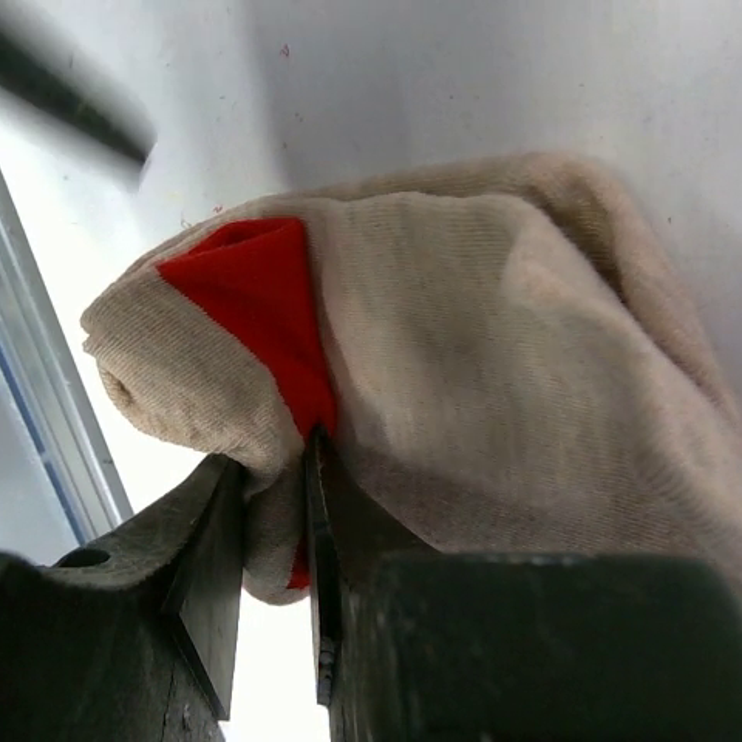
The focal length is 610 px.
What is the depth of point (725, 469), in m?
0.085
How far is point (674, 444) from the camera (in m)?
0.086
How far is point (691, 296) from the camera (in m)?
0.085
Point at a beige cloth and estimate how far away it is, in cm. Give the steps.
Location: (532, 393)
Opposite edges: (94, 355), (733, 401)
Size in the image = √((733 - 94)² + (401 - 355)²) = 641 px
Real size ≈ 10.7 cm
Distance from the camera = focal length × real size / size in the image = 610 × 10.7 / 641 = 10.2 cm
